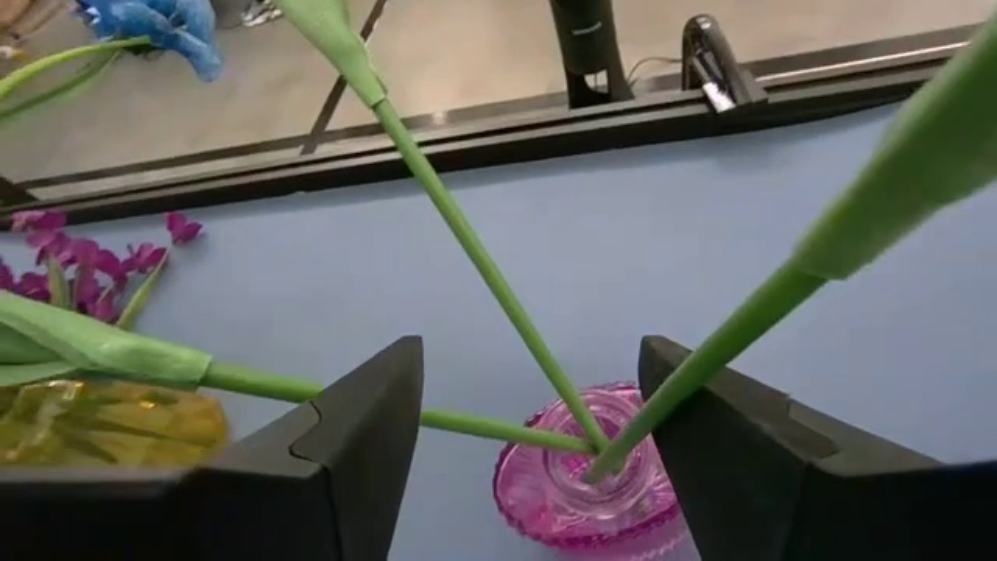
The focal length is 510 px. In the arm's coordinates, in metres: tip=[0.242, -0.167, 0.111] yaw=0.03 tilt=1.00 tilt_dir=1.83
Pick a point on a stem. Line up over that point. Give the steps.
Stem: pixel (790, 285)
Going straight down, the gripper lands at: (589, 425)
Gap right in the picture ≈ 0.040 m
Gap up in the picture ≈ -0.014 m (measured in the arm's xy plane; from this camera angle, the point appears above the landing spot)
Picture right, in the arm's axes = (cos(yaw), sin(yaw)) = (cos(0.03), sin(0.03)) = (1.000, 0.030)
Picture up, in the arm's axes = (-sin(yaw), cos(yaw)) = (-0.030, 1.000)
Move = gap right * picture right + gap up * picture up = 0.040 * (1.000, 0.030) + (-0.014) * (-0.030, 1.000) = (0.040, -0.013) m
Target = tip + move = (0.242, -0.167) + (0.040, -0.013) = (0.282, -0.180) m
Length of the move = sqrt(0.040^2 + (-0.013)^2) = 0.042 m
Lined up to begin with (within 0.02 m)? 0.042 >= 0.02, so no
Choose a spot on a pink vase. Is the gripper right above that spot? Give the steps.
Pink vase: pixel (611, 521)
Going straight down, the gripper lands at: (589, 425)
Gap right in the picture ≈ 0.002 m
Gap up in the picture ≈ -0.025 m
Picture right, in the arm's axes = (cos(yaw), sin(yaw)) = (cos(0.03), sin(0.03)) = (1.000, 0.030)
Picture up, in the arm's axes = (-sin(yaw), cos(yaw)) = (-0.030, 1.000)
Move = gap right * picture right + gap up * picture up = 0.002 * (1.000, 0.030) + (-0.025) * (-0.030, 1.000) = (0.003, -0.025) m
Target = tip + move = (0.242, -0.167) + (0.003, -0.025) = (0.245, -0.192) m
Length of the move = sqrt(0.003^2 + (-0.025)^2) = 0.025 m
Lined up (within 0.02 m)? 0.025 >= 0.02, so no
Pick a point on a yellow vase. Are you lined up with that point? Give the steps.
Yellow vase: pixel (73, 423)
Going straight down, the gripper lands at: (589, 425)
Gap right in the picture ≈ -0.222 m
Gap up in the picture ≈ 0.023 m
Picture right, in the arm's axes = (cos(yaw), sin(yaw)) = (cos(0.03), sin(0.03)) = (1.000, 0.030)
Picture up, in the arm's axes = (-sin(yaw), cos(yaw)) = (-0.030, 1.000)
Move = gap right * picture right + gap up * picture up = -0.222 * (1.000, 0.030) + 0.023 * (-0.030, 1.000) = (-0.223, 0.016) m
Target = tip + move = (0.242, -0.167) + (-0.223, 0.016) = (0.019, -0.151) m
Length of the move = sqrt((-0.223)^2 + 0.016^2) = 0.224 m
Lined up (within 0.02 m)? 0.224 >= 0.02, so no
